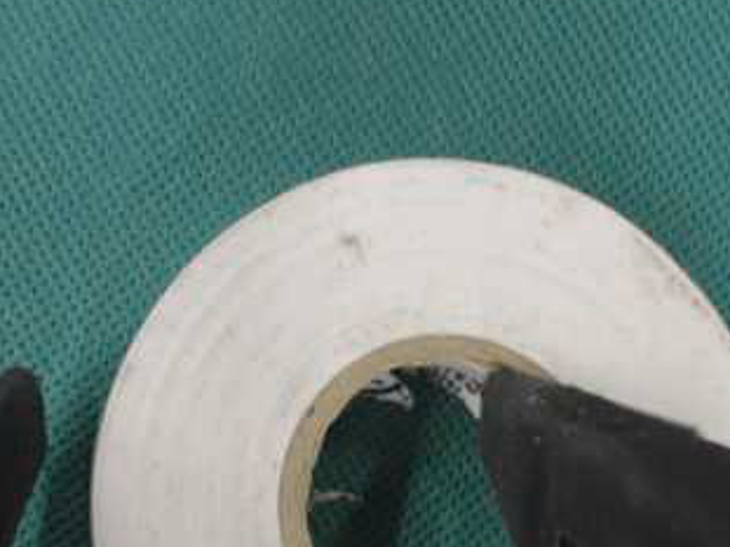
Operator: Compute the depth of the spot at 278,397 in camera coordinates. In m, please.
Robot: 0.163 meters
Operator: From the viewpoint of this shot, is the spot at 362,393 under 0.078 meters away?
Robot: no
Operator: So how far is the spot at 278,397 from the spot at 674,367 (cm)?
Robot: 4.5 centimeters
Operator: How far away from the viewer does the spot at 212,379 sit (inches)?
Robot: 6.4 inches
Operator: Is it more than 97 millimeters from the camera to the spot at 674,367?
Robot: yes
